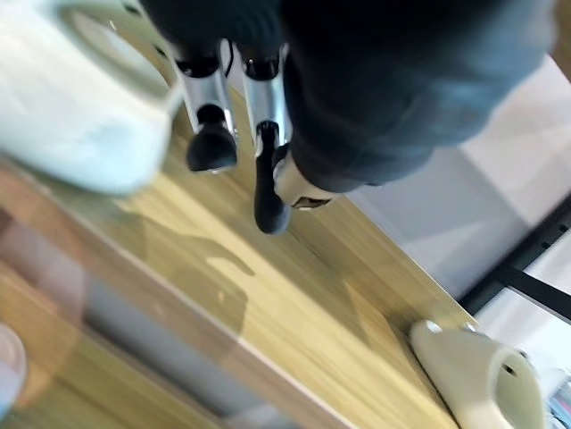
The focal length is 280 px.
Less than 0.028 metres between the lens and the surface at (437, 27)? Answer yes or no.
No
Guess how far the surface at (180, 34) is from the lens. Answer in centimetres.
9.2
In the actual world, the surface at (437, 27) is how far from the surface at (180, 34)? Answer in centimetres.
8.3
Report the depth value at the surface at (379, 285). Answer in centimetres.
42.2
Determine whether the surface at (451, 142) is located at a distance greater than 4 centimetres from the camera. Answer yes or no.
Yes
